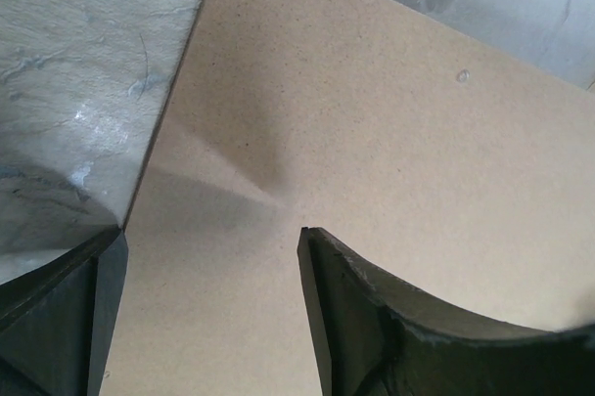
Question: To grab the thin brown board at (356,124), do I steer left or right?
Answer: Right, I think.

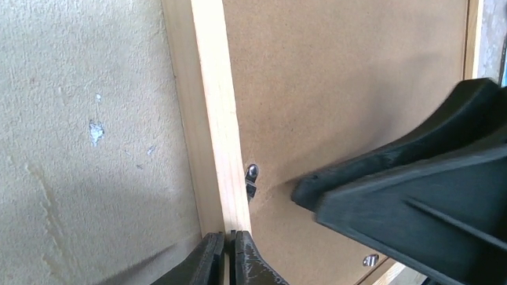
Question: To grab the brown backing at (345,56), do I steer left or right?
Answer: Right, I think.

